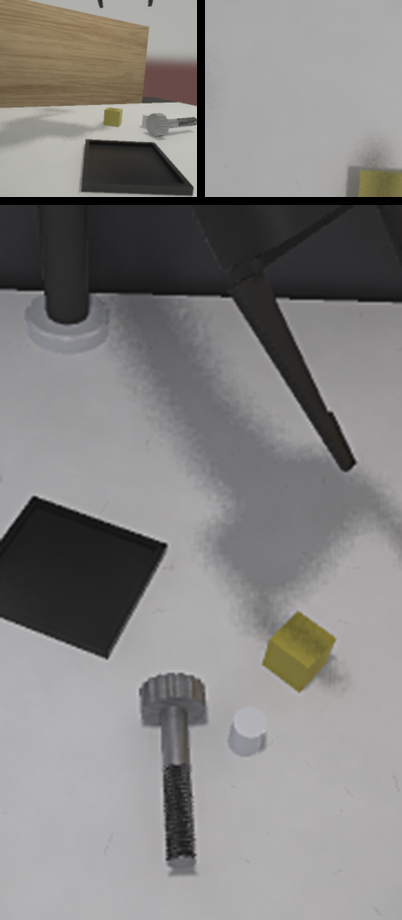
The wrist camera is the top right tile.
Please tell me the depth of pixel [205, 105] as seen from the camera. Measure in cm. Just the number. 43.4
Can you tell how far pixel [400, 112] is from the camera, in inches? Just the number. 16.4
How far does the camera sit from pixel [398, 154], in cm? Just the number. 41.3
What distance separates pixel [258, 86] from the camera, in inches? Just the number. 17.0
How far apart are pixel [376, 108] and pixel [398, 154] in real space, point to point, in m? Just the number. 0.035
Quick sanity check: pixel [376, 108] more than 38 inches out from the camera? Nope
